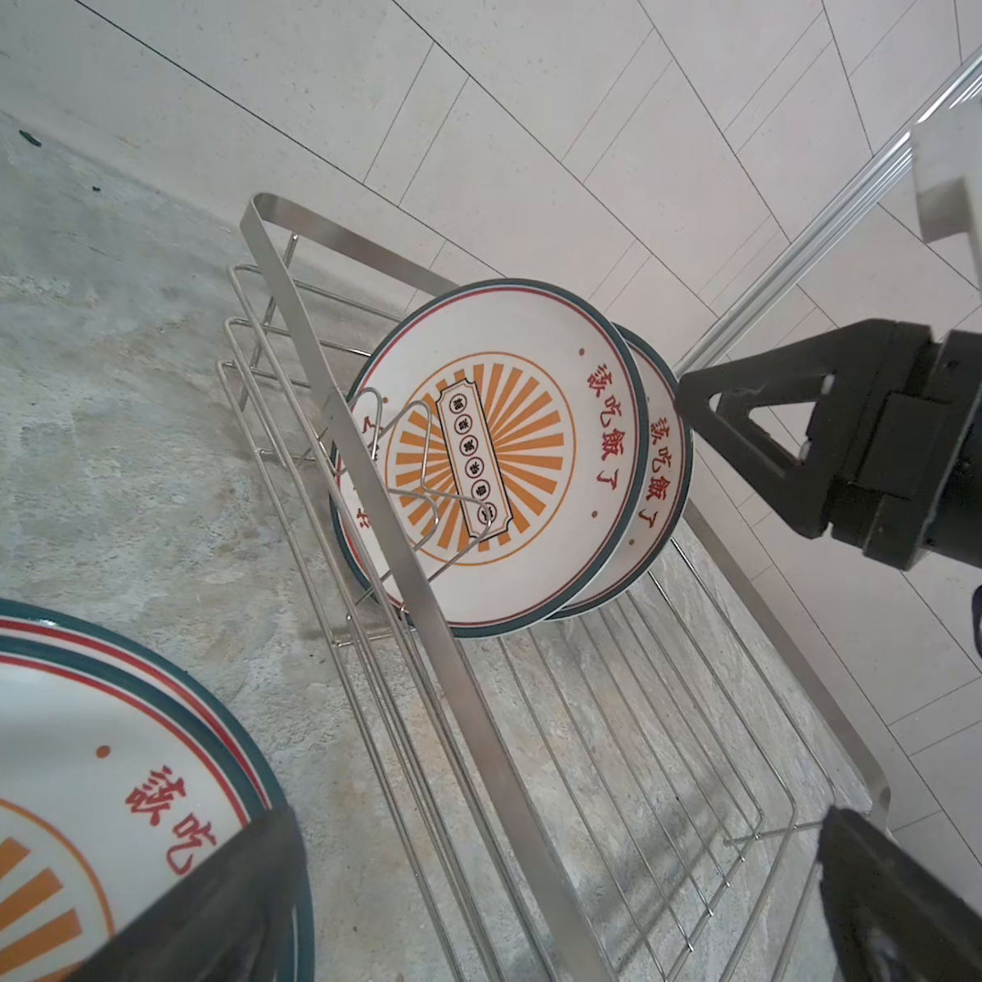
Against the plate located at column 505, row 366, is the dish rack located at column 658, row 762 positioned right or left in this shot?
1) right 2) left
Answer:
1
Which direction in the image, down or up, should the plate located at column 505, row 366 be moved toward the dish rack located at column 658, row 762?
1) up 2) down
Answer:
2
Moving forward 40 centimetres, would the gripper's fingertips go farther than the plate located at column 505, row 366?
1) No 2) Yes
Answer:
2
